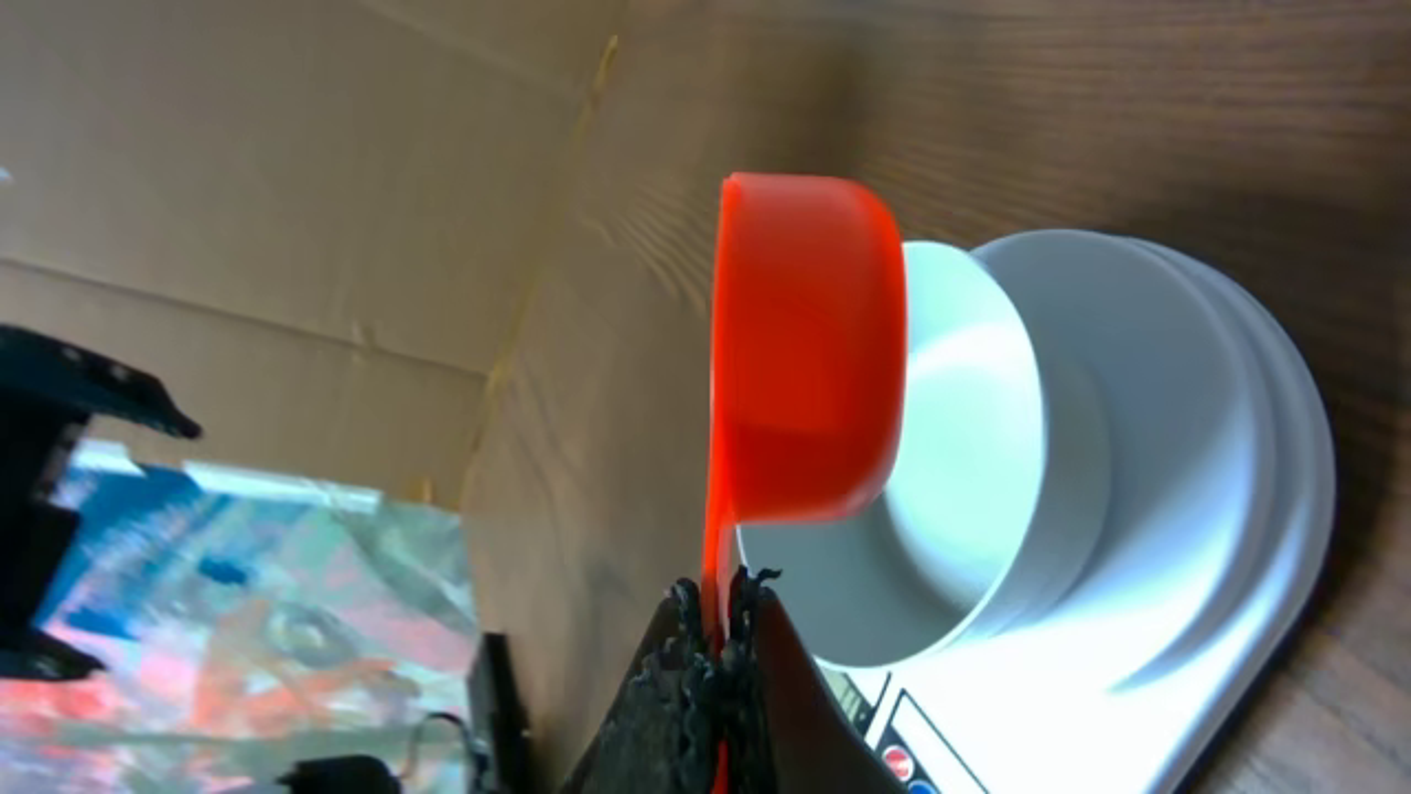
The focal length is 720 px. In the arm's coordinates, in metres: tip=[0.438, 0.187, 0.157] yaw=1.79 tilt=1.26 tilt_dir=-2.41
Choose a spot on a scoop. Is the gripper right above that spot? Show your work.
Scoop: pixel (810, 283)
Where the gripper would land: (1274, 737)
Offset right in the picture ~ 0.023 m, after correcting for the viewing angle (in raw pixels, the point is left of the landing spot)
Offset up in the picture ~ 0.050 m
Picture right, in the arm's axes = (cos(yaw), sin(yaw)) = (cos(1.79), sin(1.79)) = (-0.217, 0.976)
Picture up, in the arm's axes = (-sin(yaw), cos(yaw)) = (-0.976, -0.217)
Move = offset right * picture right + offset up * picture up = 0.023 * (-0.217, 0.976) + 0.050 * (-0.976, -0.217) = (-0.054, 0.012) m
New position = tip + move = (0.438, 0.187) + (-0.054, 0.012) = (0.384, 0.199) m
Length of the move = sqrt((-0.054)**2 + 0.012**2) = 0.055 m
Lined up (within 0.02 m)? 0.055 >= 0.02, so no
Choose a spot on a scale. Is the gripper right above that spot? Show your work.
Scale: pixel (1081, 704)
Where the gripper would land: (1274, 737)
Offset right in the picture ~ -0.034 m
Offset up in the picture ~ 0.010 m
Picture right, in the arm's axes = (cos(yaw), sin(yaw)) = (cos(1.79), sin(1.79)) = (-0.217, 0.976)
Picture up, in the arm's axes = (-sin(yaw), cos(yaw)) = (-0.976, -0.217)
Move = offset right * picture right + offset up * picture up = -0.034 * (-0.217, 0.976) + 0.010 * (-0.976, -0.217) = (-0.002, -0.035) m
New position = tip + move = (0.438, 0.187) + (-0.002, -0.035) = (0.436, 0.152) m
Length of the move = sqrt((-0.002)**2 + (-0.035)**2) = 0.035 m
Lined up (within 0.02 m)? 0.035 >= 0.02, so no
